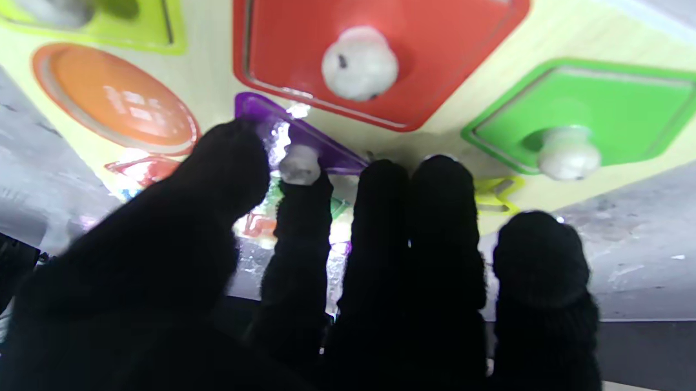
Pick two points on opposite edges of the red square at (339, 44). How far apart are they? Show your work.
True size ≈ 5.6 cm
Endpoints: (233, 44), (499, 44)
Size in pixels = 499 - 233 = 266 px
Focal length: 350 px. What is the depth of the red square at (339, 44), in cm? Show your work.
Depth = focal length · true size / size in pixels = 350 · 5.6 / 266 = 7.4 cm
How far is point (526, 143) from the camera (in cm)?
9.6
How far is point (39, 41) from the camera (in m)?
0.09
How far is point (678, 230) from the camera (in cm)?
14.8
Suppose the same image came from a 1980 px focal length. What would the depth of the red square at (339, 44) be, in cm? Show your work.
Depth = focal length · true size / size in pixels = 1980 · 5.6 / 266 = 41.7 cm
